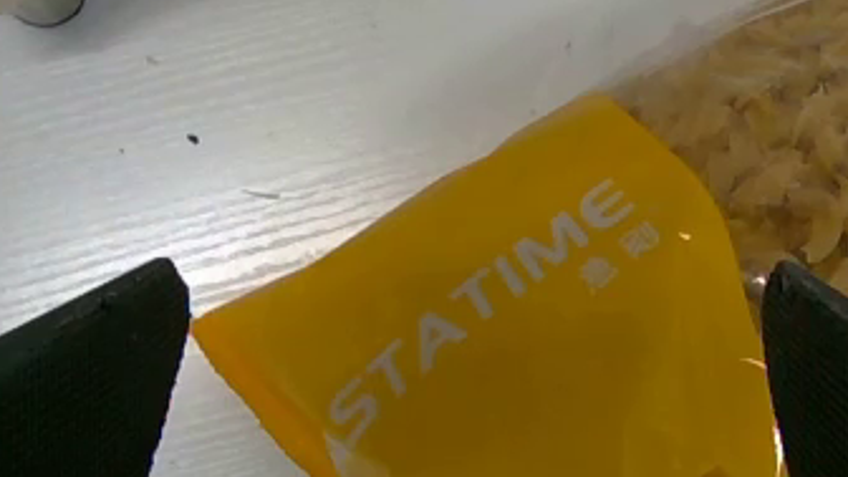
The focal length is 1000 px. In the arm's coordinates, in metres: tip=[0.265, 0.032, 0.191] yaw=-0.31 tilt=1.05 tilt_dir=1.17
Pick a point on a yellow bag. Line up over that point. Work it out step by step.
Yellow bag: at (516, 377)
Spot straight below the gripper: (422, 298)
Error right in the picture ≈ 0.021 m
Error up in the picture ≈ -0.020 m
Picture right, in the arm's axes = (cos(yaw), sin(yaw)) = (cos(-0.31), sin(-0.31)) = (0.952, -0.305)
Picture up, in the arm's axes = (-sin(yaw), cos(yaw)) = (0.305, 0.952)
Move = error right × picture right + error up × picture up = 0.021 × (0.952, -0.305) + (-0.020) × (0.305, 0.952) = (0.014, -0.025) m
New position = tip + move = (0.265, 0.032) + (0.014, -0.025) = (0.279, 0.007) m
Distance to move = √(0.014² + (-0.025)²) = 0.029 m
Lined up before moving (within 0.02 m)? 0.029 ≥ 0.02, so no
